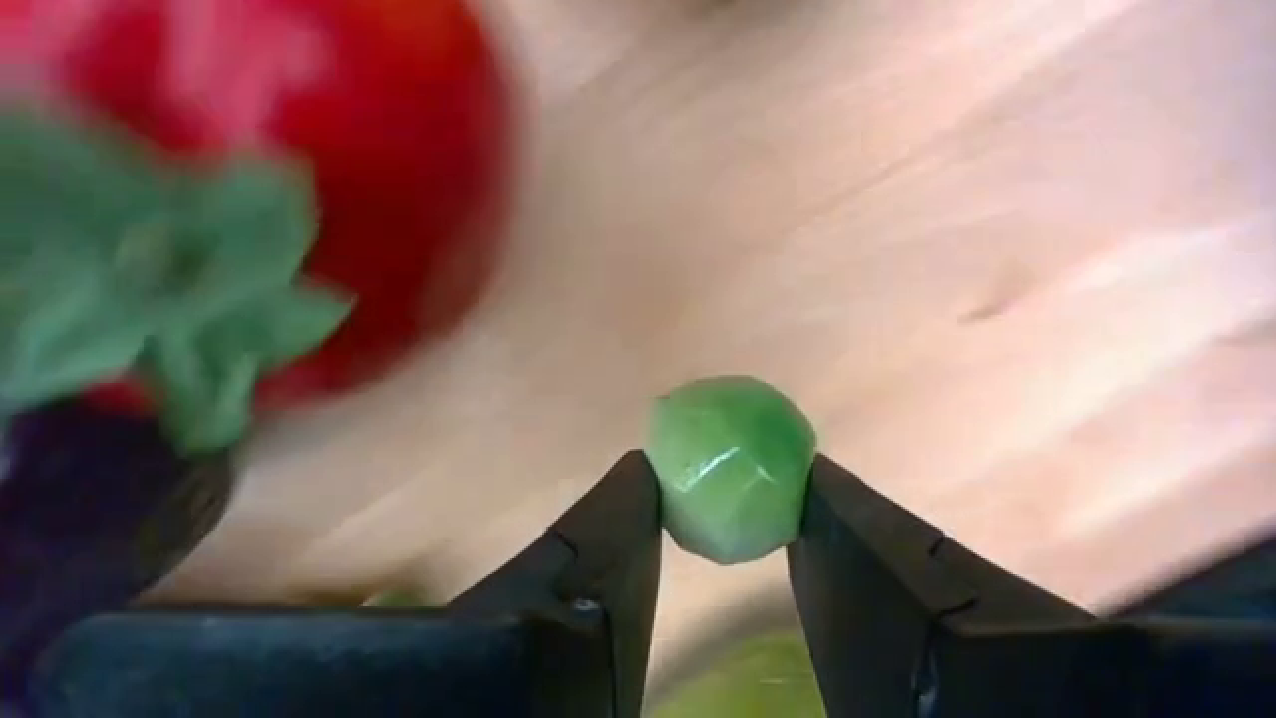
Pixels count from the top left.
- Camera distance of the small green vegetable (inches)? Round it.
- 4 inches
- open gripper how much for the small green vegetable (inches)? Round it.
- 1 inch
